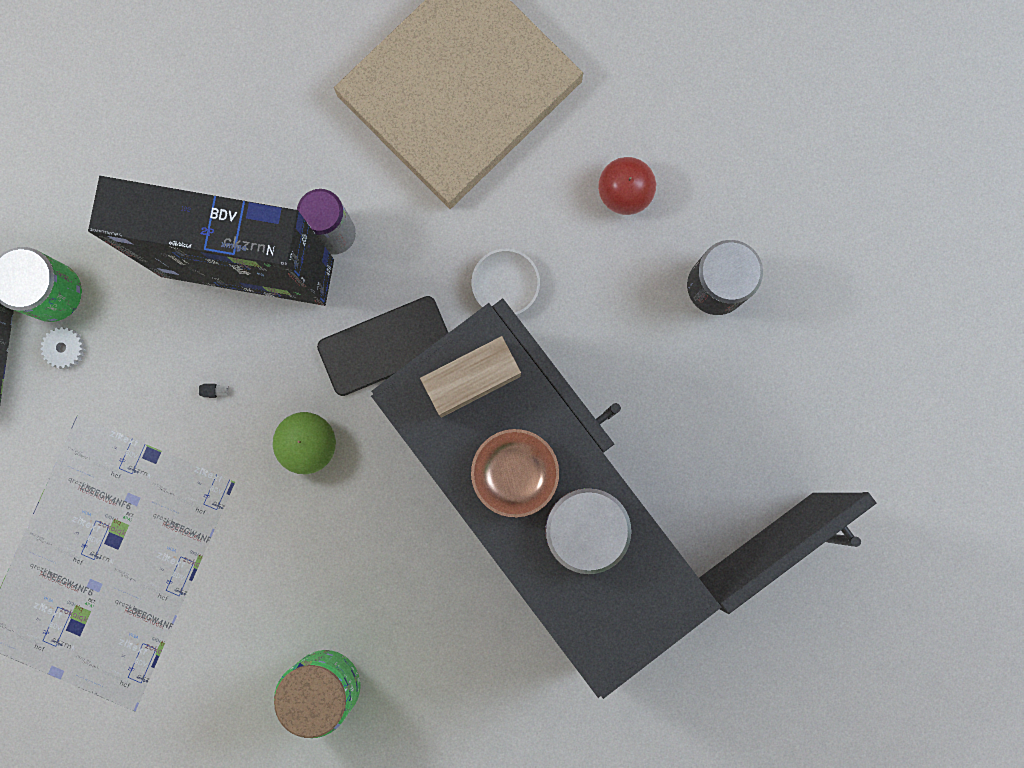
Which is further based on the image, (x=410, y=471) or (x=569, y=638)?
(x=410, y=471)

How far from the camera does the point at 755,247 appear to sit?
165.5cm

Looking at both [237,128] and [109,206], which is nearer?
[109,206]

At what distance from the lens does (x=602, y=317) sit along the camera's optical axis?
164.7 cm

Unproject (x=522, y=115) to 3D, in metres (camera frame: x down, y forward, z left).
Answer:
(-0.325, 1.627, -0.013)

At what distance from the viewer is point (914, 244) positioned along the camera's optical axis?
5.433 feet

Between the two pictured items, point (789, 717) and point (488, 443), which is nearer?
point (488, 443)

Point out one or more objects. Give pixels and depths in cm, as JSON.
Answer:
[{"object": "can", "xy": [328, 219], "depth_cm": 152.0}, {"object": "bowl", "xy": [506, 279], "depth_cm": 164.7}]

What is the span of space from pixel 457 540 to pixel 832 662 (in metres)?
0.47

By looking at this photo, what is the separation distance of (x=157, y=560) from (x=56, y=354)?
277 millimetres

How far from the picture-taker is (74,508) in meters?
1.63

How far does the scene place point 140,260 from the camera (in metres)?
1.52

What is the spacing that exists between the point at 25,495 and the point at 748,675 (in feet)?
2.95

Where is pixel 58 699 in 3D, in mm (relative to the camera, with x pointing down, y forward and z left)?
(377, 1607, 542)

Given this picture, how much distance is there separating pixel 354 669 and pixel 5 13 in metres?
0.92

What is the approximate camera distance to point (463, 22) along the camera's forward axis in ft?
5.37

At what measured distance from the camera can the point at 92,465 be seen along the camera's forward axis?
5.348 feet

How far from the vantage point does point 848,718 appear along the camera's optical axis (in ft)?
5.28
